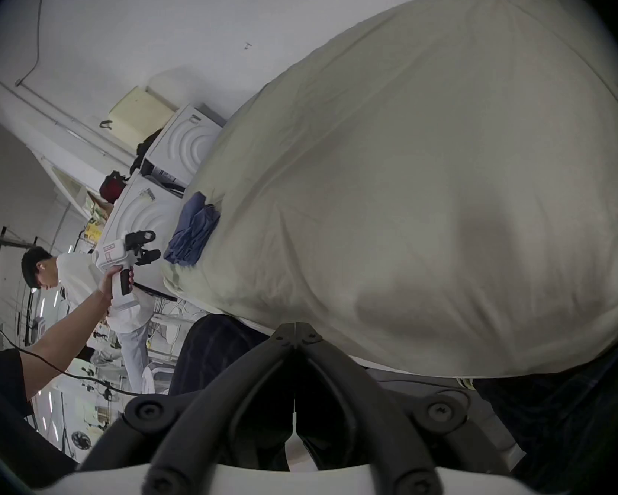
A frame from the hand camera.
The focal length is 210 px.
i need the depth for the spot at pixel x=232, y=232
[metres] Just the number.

0.367

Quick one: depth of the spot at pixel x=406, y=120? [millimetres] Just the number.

195

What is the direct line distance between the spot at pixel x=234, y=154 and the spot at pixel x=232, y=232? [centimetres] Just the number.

38.0

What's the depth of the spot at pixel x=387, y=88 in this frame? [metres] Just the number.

0.236

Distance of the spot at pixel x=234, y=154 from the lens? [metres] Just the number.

0.611

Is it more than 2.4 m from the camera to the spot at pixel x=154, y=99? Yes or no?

No

